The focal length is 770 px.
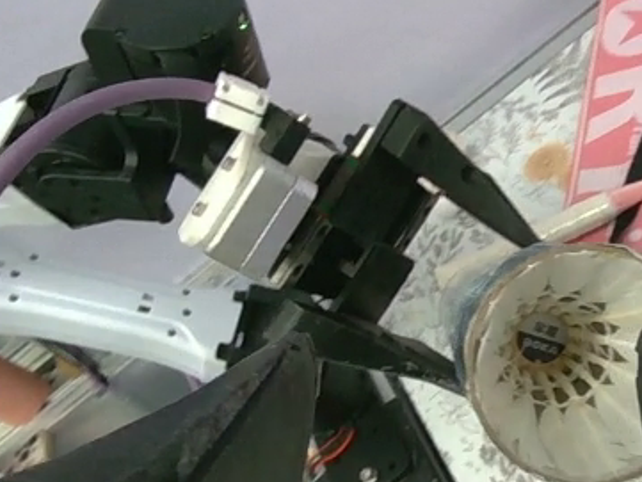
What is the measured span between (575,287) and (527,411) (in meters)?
0.038

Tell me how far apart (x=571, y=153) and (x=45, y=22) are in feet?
1.612

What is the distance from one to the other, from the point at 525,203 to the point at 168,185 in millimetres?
384

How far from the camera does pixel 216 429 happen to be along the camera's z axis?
9.9cm

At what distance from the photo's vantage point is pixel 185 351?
1.923 feet

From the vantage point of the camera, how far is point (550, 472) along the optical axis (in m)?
0.198

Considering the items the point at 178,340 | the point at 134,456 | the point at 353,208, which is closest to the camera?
the point at 134,456

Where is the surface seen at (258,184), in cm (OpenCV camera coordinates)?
(-2.0, -2.0, 27.9)

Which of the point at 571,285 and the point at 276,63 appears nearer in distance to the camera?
the point at 571,285

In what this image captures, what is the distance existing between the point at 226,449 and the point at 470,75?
0.850m

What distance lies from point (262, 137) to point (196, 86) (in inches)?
2.31

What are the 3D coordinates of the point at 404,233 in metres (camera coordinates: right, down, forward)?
(0.043, -0.003, 0.388)

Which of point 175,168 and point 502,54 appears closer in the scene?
point 175,168

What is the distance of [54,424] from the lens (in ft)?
3.099

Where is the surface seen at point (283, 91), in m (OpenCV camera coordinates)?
(-0.036, -0.160, 0.851)

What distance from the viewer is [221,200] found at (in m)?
0.289

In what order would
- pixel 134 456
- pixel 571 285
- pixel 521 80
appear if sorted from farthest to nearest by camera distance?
pixel 521 80, pixel 571 285, pixel 134 456

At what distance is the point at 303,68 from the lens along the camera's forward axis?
0.841m

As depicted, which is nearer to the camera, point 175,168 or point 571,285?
point 571,285

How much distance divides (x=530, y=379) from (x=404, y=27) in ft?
2.220

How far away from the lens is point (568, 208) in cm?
65.8

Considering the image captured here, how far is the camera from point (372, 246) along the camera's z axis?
0.373m

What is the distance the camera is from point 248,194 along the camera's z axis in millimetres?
279
